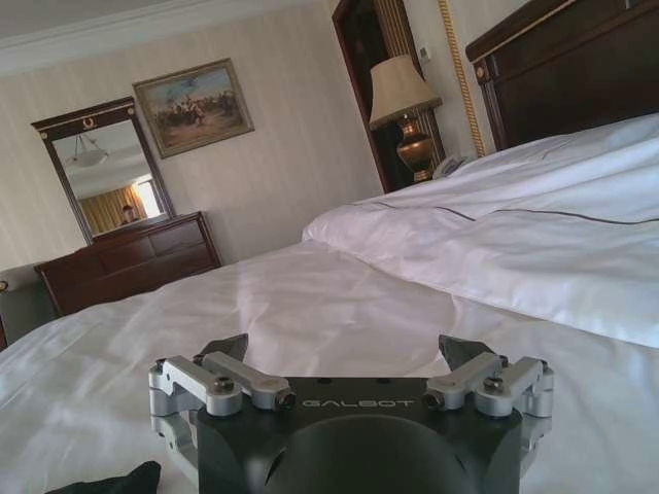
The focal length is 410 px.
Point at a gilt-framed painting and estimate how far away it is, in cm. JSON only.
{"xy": [193, 107], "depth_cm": 330.6}
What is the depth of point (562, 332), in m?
0.34
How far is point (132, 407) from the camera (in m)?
0.48
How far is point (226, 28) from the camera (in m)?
3.32
